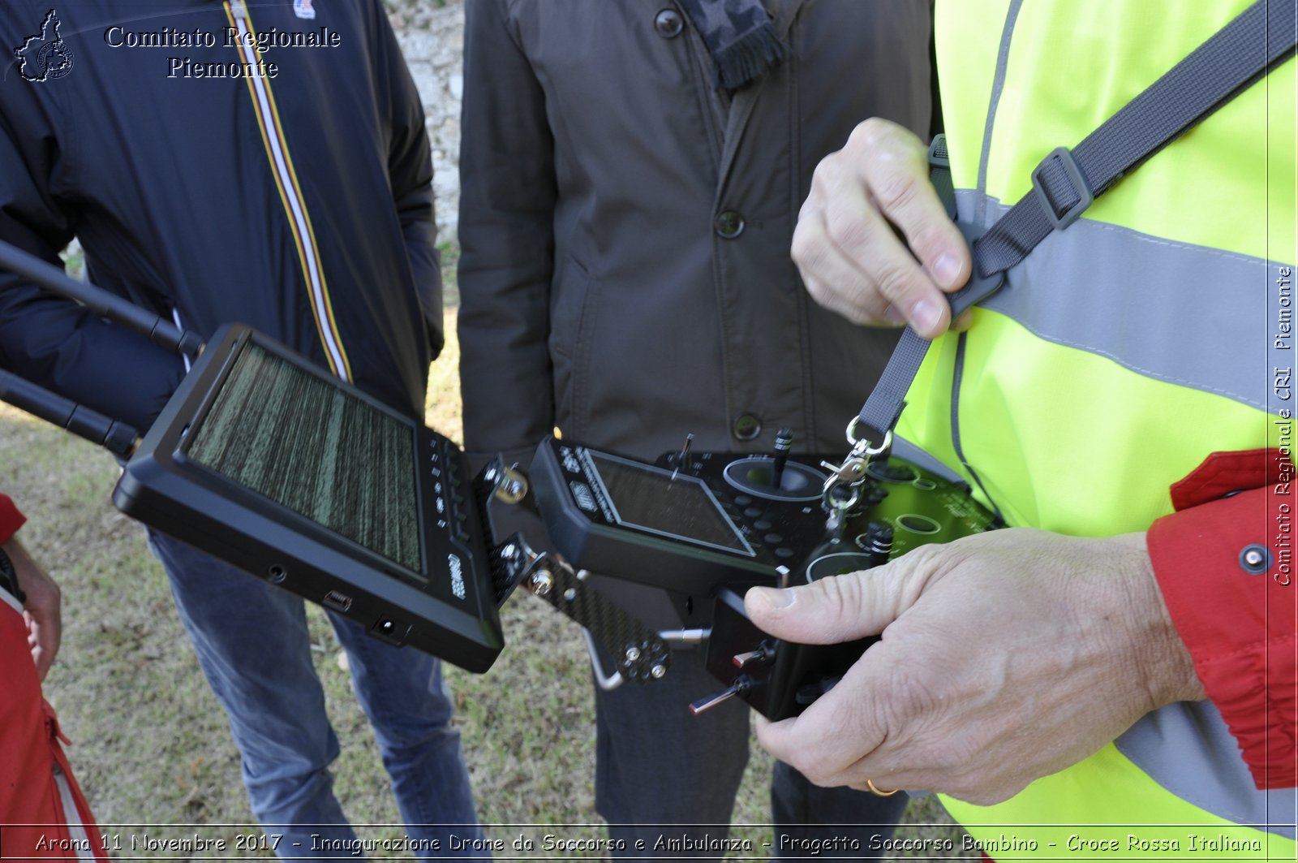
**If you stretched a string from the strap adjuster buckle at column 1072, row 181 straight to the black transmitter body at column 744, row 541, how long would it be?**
20.0 cm

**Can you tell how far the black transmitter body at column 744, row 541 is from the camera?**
47.9 cm

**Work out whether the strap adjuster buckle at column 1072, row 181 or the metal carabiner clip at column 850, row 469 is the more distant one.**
the metal carabiner clip

